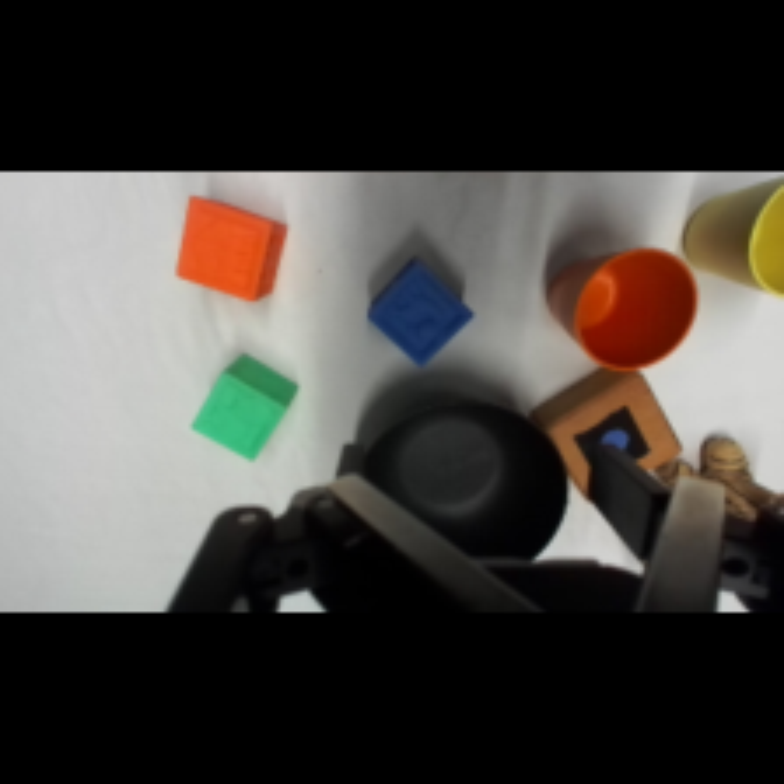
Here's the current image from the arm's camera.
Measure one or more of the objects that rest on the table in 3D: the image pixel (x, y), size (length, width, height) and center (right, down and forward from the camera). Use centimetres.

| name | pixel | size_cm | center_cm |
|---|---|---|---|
| orange block | [229, 250] | [6.0, 5.5, 5.5] | [-11.1, -10.4, 31.2] |
| green block | [250, 400] | [6.3, 5.4, 5.2] | [-11.5, 1.0, 35.0] |
| orange cup | [631, 309] | [8.2, 7.5, 7.8] | [15.8, -6.3, 31.4] |

